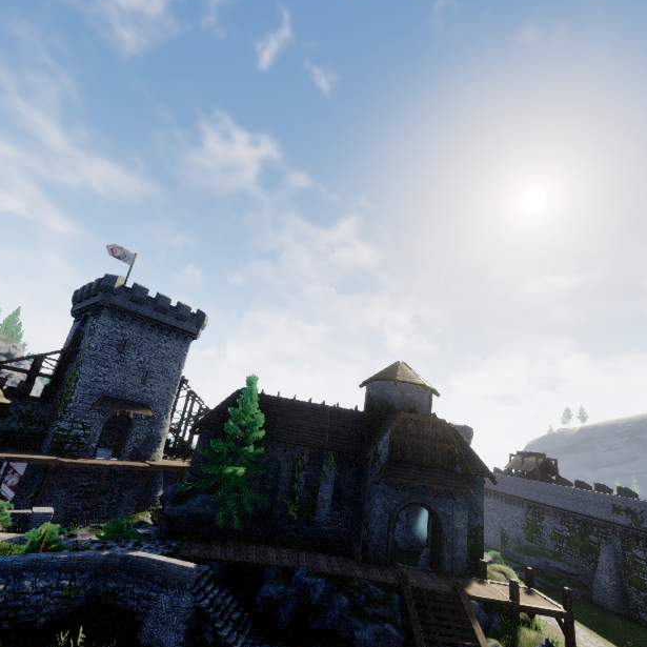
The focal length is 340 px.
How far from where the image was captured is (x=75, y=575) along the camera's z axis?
12.8 meters

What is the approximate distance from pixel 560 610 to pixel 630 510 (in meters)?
23.1

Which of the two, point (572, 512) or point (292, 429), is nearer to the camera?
point (292, 429)

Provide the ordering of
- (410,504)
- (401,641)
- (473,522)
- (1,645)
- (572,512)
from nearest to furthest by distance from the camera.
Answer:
(1,645) → (401,641) → (410,504) → (473,522) → (572,512)

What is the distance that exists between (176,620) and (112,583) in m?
3.03

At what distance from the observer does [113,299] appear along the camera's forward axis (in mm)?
33410

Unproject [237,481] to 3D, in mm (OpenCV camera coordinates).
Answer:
(-5730, 10541, 22108)

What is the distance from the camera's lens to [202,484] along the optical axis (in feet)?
64.3

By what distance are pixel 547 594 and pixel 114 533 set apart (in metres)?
39.7

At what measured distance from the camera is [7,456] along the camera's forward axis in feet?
80.9

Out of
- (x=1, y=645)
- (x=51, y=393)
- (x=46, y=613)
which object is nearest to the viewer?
(x=1, y=645)

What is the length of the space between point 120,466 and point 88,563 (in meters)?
19.8

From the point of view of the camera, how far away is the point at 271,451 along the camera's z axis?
24.0m

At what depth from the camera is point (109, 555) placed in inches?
537

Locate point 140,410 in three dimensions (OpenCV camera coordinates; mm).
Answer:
(-18836, 9112, 34269)

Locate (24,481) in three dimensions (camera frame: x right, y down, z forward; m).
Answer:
(-24.19, 12.87, 26.80)

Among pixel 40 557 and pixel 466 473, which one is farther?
pixel 466 473

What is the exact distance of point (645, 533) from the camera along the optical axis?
31.3 metres

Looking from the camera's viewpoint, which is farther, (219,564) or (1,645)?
(219,564)

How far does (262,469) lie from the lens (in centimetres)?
2204

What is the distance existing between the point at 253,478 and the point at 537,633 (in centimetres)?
1738

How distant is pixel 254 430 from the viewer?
21368 millimetres

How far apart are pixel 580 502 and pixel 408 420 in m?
31.4
